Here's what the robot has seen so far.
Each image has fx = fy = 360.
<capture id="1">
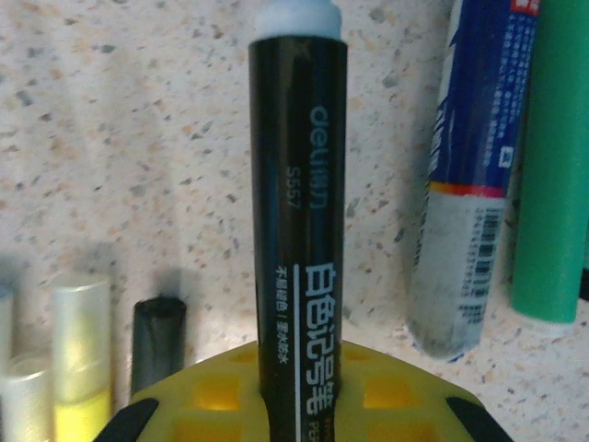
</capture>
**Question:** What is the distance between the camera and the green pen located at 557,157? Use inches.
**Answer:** 3.5 inches

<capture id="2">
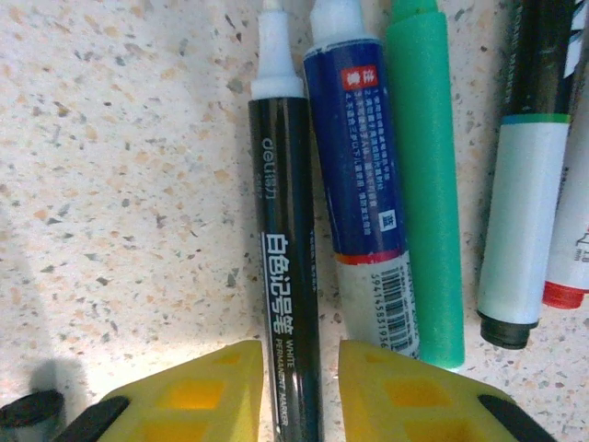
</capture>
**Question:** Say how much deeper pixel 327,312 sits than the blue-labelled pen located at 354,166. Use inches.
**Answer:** 1.0 inches

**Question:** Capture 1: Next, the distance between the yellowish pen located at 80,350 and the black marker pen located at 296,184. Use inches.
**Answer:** 3.6 inches

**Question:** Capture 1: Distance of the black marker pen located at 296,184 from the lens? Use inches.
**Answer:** 2.1 inches

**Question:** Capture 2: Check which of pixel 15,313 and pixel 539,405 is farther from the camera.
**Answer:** pixel 539,405

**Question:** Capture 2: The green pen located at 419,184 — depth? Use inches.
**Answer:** 3.6 inches

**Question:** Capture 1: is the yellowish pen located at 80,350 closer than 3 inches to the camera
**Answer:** no

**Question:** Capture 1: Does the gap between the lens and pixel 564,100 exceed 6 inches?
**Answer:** no

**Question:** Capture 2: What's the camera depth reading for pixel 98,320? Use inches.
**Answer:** 3.9 inches

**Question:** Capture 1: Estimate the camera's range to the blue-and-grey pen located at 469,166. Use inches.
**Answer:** 3.4 inches

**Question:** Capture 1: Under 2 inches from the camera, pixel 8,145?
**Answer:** no

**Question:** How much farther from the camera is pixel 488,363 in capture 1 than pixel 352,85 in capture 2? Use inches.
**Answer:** 1.3 inches

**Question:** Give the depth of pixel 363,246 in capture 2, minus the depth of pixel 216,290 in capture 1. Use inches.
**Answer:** -0.9 inches

